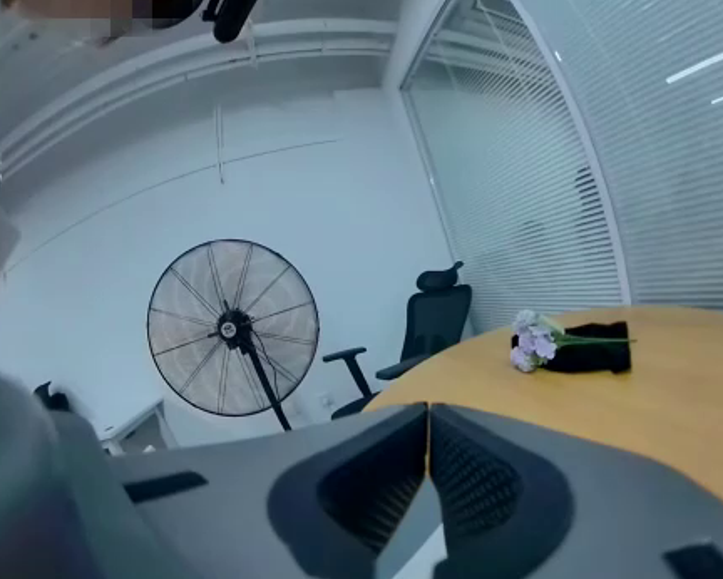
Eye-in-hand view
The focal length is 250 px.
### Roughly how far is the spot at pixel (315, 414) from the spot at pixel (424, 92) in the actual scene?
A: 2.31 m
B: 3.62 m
A: 2.31 m

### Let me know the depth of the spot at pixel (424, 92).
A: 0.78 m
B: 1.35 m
B: 1.35 m

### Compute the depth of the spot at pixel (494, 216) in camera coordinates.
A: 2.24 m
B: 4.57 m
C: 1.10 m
C: 1.10 m

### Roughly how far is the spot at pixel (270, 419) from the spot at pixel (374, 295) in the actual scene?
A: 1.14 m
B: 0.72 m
A: 1.14 m

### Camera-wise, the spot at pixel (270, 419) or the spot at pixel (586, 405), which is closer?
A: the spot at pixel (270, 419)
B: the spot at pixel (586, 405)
B: the spot at pixel (586, 405)

